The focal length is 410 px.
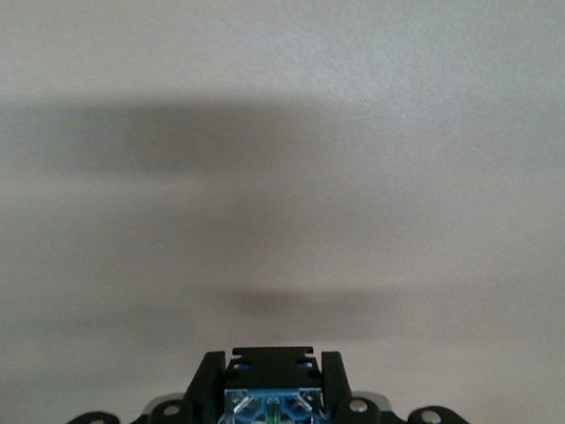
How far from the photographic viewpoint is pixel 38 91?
177 millimetres

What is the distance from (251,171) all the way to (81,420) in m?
0.114

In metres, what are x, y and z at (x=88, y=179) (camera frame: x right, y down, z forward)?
(-0.087, -0.014, 0.186)

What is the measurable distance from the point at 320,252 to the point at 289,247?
15 mm

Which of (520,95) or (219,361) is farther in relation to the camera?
(520,95)

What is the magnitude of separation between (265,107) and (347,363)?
0.136 meters

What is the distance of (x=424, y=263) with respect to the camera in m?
0.198

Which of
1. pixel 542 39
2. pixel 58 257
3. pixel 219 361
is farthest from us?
pixel 58 257

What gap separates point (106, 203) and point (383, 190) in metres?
0.127

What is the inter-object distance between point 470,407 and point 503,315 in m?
0.058

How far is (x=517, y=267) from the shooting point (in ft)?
0.652

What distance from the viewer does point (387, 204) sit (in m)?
0.190

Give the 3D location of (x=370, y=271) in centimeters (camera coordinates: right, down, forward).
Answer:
(4.3, 2.9, 19.8)

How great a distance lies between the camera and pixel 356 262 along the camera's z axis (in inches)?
7.76

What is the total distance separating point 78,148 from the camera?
0.599 feet

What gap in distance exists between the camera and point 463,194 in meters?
0.189

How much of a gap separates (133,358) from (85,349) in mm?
24

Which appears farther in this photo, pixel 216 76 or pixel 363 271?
pixel 363 271

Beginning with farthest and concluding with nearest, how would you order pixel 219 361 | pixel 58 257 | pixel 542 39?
pixel 58 257 > pixel 542 39 > pixel 219 361

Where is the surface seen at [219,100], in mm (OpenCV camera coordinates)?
(-27, -48, 178)

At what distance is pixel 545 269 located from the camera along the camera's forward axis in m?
0.199

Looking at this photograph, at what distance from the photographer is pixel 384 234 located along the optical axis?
0.636 feet
